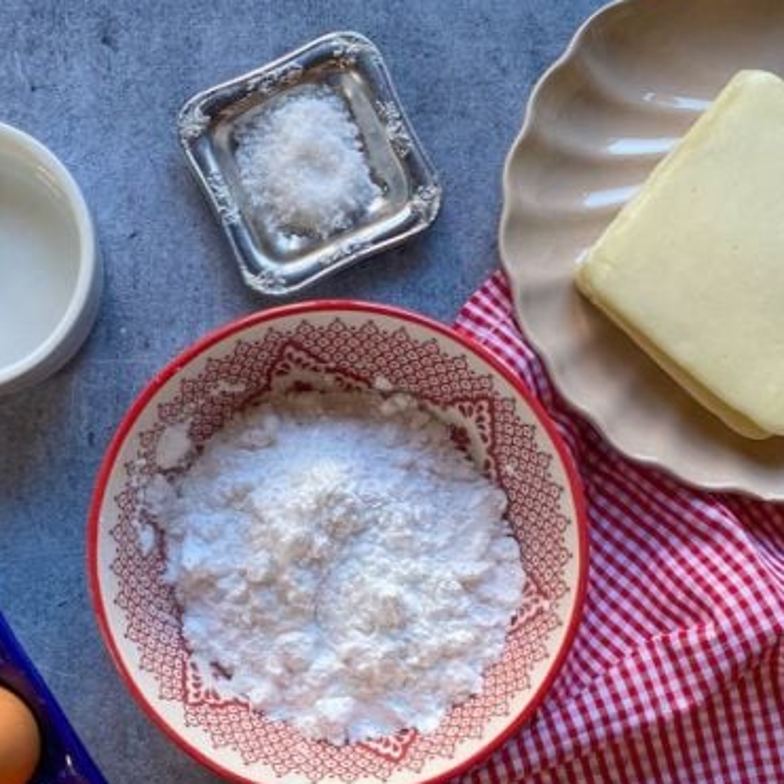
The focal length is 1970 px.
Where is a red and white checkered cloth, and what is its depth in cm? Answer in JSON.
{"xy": [662, 763], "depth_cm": 64.8}
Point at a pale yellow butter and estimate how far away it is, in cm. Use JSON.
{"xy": [768, 256], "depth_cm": 62.0}
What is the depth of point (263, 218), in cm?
64.7
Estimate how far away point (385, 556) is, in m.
0.603
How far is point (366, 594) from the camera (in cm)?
59.9
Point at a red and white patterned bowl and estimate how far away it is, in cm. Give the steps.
Location: (334, 364)
Endpoints: (208, 766), (457, 334)
Apparent size = √((457 - 208)² + (766 - 334)²) = 499 px
Real size ≈ 15.3 cm
Distance = focal length · real size / apparent size = 1970 · 15.3 / 499 = 60.4 cm
